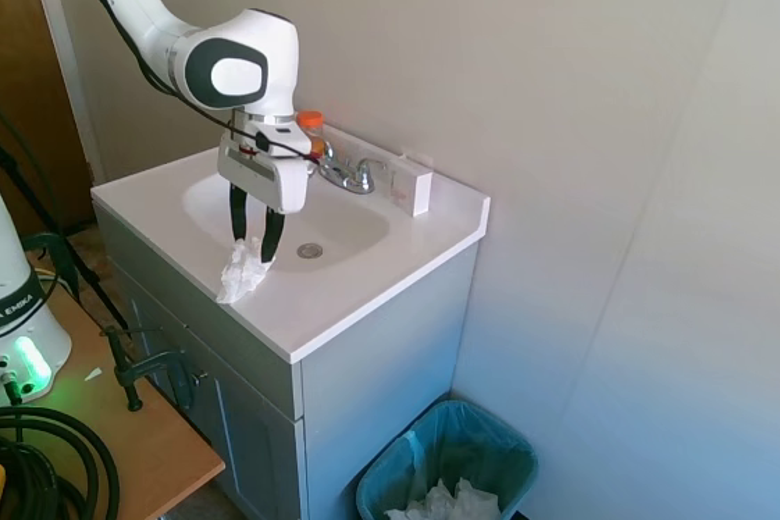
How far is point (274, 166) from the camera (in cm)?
74.3
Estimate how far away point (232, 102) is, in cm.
69.5
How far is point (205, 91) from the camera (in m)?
0.671
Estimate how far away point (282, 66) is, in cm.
73.6
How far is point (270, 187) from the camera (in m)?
0.773
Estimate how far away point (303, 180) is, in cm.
76.3
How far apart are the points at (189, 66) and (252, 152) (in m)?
0.157
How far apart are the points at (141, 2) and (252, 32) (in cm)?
14.2
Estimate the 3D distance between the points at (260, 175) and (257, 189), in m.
0.022
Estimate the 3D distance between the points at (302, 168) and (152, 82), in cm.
23.7
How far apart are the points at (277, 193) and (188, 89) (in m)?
0.175
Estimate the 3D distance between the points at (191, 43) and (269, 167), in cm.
18.8
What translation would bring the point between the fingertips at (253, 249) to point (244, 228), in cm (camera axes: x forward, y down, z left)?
2.2, -3.4, 2.0
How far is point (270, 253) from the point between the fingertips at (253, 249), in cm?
5.0
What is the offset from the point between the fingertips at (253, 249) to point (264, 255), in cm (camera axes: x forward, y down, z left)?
-4.3, 0.9, -2.6
